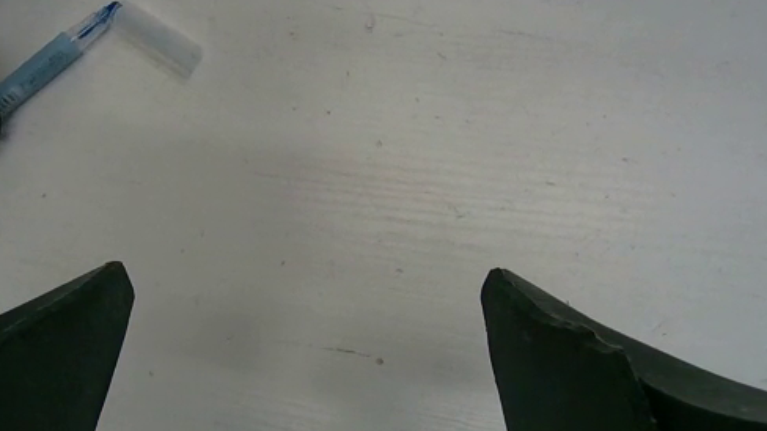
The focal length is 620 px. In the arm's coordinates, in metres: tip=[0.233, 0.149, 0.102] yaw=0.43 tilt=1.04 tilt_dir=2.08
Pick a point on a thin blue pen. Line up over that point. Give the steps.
Thin blue pen: at (52, 60)
Spot straight below the gripper: (345, 291)
Offset right in the picture ≈ -0.124 m
Offset up in the picture ≈ 0.095 m
Picture right, in the arm's axes = (cos(yaw), sin(yaw)) = (cos(0.43), sin(0.43)) = (0.909, 0.417)
Picture up, in the arm's axes = (-sin(yaw), cos(yaw)) = (-0.417, 0.909)
Move = offset right · picture right + offset up · picture up = -0.124 · (0.909, 0.417) + 0.095 · (-0.417, 0.909) = (-0.152, 0.035) m
New position = tip + move = (0.233, 0.149) + (-0.152, 0.035) = (0.081, 0.184) m
Length of the move = √((-0.152)² + 0.035²) = 0.156 m
Lined up before the move (within 0.02 m)? 0.156 ≥ 0.02, so no
